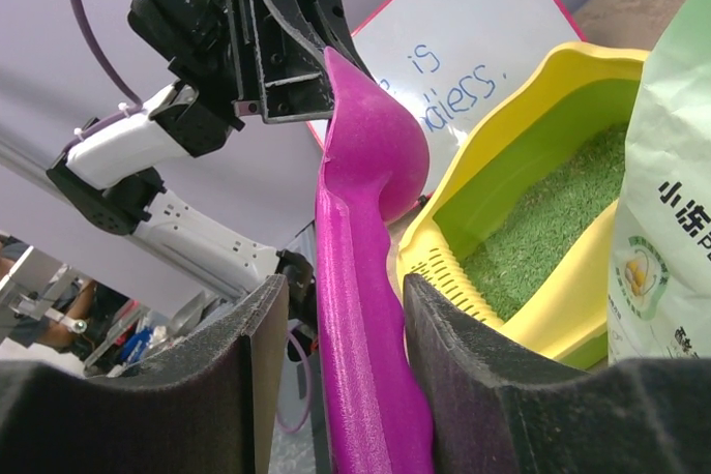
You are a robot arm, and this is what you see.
Moving straight along its axis, the tool tip reaches the level of the bag located at (697, 239) after 51 mm.
Relative to my fingers, the purple scoop located at (376, 156) is on my right.
Compared with the fingertips, the bag located at (697, 239) sits off to the side by 170 mm to the right.
Along where the gripper points, the separation between its tips and the purple scoop located at (376, 156) is 40 mm.
